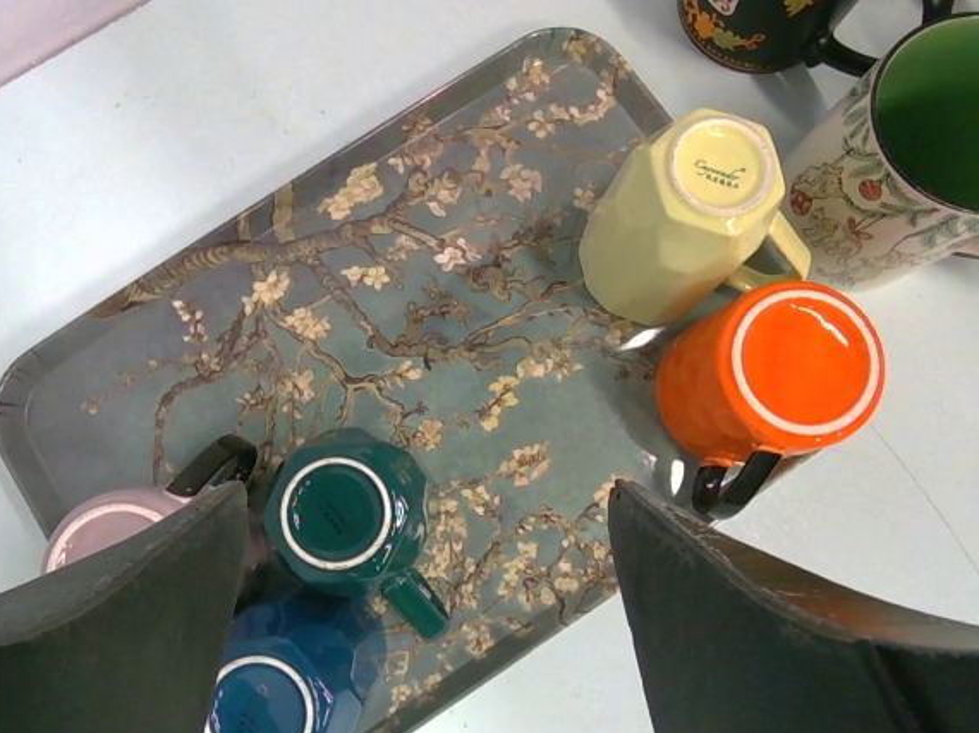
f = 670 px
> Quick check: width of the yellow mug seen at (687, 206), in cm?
11.4
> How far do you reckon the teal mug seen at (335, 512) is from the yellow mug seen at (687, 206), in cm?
20.7
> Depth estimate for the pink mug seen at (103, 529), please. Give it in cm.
31.1
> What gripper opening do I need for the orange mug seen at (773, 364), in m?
0.080
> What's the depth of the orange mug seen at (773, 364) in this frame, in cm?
31.6
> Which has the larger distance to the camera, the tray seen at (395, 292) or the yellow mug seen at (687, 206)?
tray
